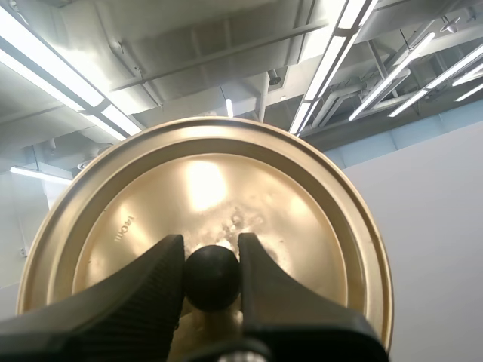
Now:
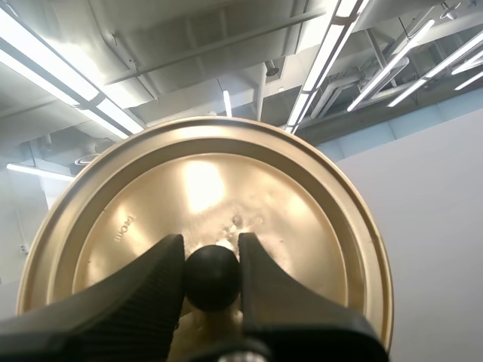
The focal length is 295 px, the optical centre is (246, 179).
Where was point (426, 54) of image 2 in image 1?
[427, 66]
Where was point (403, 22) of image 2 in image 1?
[404, 34]
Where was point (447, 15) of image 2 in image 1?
[448, 28]
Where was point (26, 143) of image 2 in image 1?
[30, 147]
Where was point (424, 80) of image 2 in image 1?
[425, 91]
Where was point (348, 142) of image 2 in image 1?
[349, 151]
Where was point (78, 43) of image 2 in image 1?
[85, 50]
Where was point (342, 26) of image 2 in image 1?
[344, 38]
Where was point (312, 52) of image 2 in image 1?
[315, 62]
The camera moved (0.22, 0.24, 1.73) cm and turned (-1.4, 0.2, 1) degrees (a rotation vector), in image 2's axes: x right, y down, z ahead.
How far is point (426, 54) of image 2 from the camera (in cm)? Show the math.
In image 1: (427, 66)
Lens distortion: small
With the camera's turn undone = (427, 66) rotated by (1.4, -0.2, -1) degrees = (425, 55)
Parallax in x = 425 − 426 = -1 px, too small to triangulate
Depth by eye ≈ 438.7 cm
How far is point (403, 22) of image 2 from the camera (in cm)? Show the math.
In image 1: (404, 34)
Lens distortion: small
With the camera's turn undone = (404, 34) rotated by (1.4, -0.2, -1) degrees = (402, 22)
Parallax in x = 402 − 403 = -1 px, too small to triangulate
Depth by eye ≈ 324.3 cm
